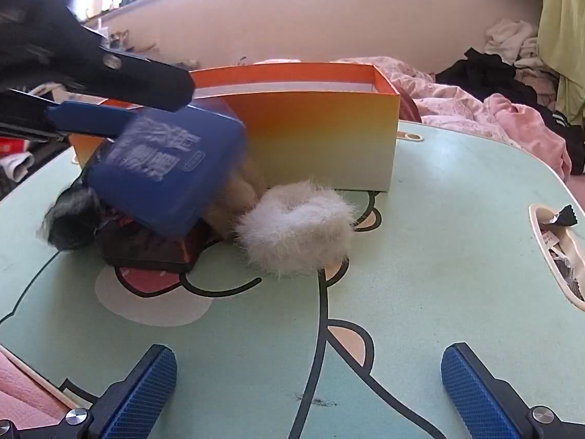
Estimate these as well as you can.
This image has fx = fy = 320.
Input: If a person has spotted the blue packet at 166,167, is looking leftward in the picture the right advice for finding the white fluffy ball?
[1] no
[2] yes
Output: 1
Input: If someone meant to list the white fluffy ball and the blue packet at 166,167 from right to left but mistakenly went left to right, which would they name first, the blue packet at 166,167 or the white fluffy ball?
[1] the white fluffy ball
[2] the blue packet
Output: 2
